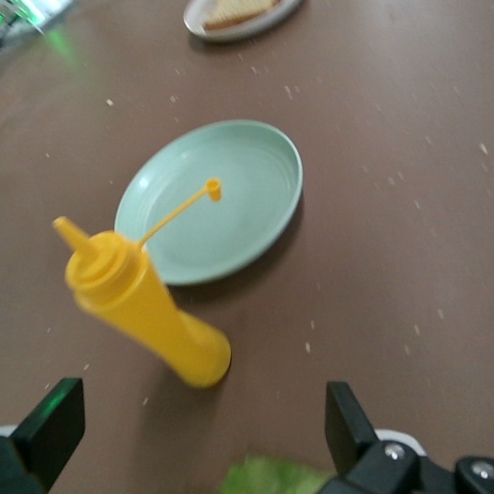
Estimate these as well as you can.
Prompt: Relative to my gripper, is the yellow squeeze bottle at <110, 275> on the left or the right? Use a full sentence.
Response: To bring the tool in line with the yellow squeeze bottle at <110, 275>, nudge it left.

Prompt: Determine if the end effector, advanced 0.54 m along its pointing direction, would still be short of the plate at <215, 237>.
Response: No

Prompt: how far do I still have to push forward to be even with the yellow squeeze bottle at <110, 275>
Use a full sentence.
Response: Counting only the direction the gripper points, the yellow squeeze bottle at <110, 275> is ahead of the jaw tips by 40 mm.

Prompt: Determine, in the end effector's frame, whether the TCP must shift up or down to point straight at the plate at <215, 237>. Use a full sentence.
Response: In the gripper's frame, pointing straight at the plate at <215, 237> requires the gripper to move up.

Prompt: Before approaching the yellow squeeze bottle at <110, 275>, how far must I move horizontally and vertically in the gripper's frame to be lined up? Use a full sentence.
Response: The sideways and vertical offset from the gripper's axis to the yellow squeeze bottle at <110, 275> is 49 mm left and 38 mm up.

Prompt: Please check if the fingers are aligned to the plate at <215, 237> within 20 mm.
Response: No

